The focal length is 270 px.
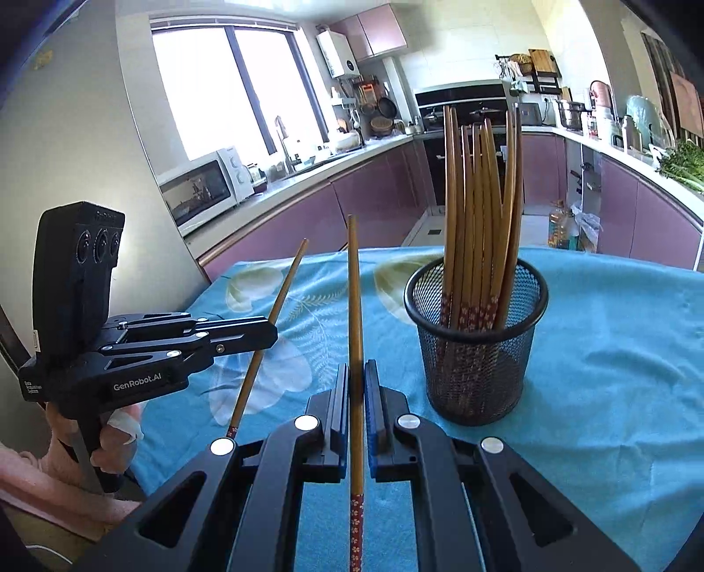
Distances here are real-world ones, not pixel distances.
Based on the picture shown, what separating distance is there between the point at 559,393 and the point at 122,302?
2.185ft

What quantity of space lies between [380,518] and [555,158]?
241.9cm

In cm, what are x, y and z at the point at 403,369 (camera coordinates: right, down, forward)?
(4.5, 5.7, 23.1)

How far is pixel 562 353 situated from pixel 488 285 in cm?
10.9

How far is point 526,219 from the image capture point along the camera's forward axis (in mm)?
1831

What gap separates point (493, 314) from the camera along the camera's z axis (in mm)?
155

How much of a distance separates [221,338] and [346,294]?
0.22m

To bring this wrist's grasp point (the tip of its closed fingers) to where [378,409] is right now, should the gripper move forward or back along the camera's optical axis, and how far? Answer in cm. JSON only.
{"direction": "back", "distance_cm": 4.4}

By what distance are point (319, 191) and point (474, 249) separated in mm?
1007

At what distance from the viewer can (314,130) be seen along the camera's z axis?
6.525 feet

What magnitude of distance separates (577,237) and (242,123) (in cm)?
222.2

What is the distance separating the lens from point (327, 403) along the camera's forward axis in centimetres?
9.1

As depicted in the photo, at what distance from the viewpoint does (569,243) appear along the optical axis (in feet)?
4.07

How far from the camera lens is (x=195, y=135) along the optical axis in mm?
1105

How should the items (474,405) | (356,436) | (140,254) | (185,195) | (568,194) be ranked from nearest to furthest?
(356,436) < (474,405) < (140,254) < (185,195) < (568,194)

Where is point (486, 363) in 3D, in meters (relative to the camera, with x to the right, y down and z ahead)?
(0.070, 0.031, 0.128)

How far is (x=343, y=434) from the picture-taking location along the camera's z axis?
76 mm

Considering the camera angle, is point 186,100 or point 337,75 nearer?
point 186,100

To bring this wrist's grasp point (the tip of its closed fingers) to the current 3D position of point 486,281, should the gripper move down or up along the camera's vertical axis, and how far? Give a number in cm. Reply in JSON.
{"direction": "up", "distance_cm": 5.2}

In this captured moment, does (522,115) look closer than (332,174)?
No

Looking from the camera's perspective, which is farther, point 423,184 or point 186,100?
point 423,184

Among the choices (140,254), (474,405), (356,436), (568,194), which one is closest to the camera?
(356,436)

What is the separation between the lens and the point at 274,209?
86.3 centimetres

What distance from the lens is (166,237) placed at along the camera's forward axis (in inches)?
18.79

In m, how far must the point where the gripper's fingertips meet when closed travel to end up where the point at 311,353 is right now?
0.16

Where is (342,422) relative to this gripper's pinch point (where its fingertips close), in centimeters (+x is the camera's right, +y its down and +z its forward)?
(-0.4, 0.1, -4.9)

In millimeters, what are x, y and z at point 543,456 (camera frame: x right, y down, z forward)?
(127, 102, 125)
